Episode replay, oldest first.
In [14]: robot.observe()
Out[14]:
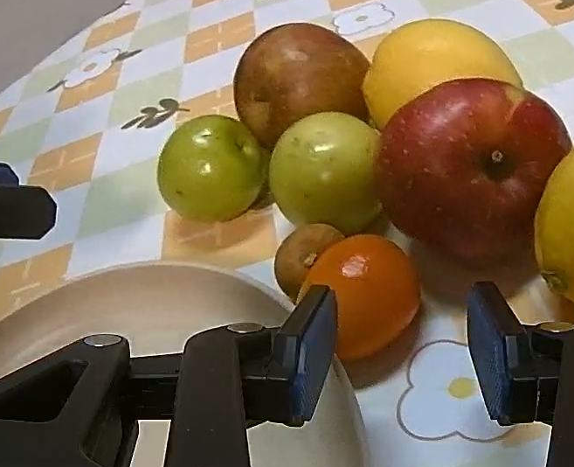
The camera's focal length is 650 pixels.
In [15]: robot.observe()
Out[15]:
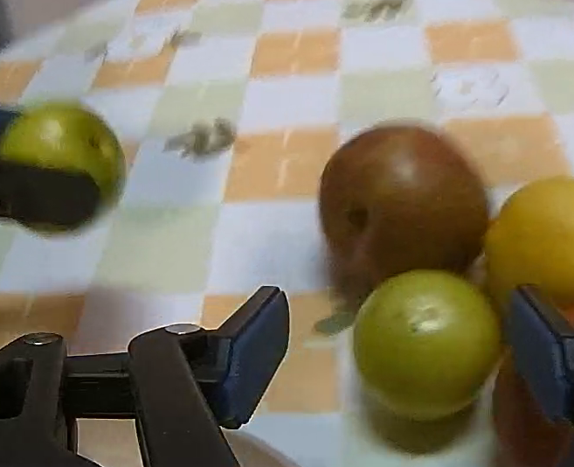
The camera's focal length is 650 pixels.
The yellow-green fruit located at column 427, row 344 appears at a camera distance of 19 cm.
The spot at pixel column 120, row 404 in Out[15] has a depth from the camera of 10 cm.
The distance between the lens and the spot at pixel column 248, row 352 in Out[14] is 10 cm.
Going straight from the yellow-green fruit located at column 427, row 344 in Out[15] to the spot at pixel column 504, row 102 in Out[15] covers 19 cm.
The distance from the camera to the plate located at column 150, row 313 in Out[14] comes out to 24 cm.
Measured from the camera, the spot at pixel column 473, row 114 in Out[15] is 33 cm away.
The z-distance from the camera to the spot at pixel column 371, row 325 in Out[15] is 20 cm.
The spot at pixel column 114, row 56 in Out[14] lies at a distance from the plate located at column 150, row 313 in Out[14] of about 33 cm.
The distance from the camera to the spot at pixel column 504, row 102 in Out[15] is 33 cm.
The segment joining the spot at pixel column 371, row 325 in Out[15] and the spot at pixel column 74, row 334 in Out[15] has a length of 13 cm.
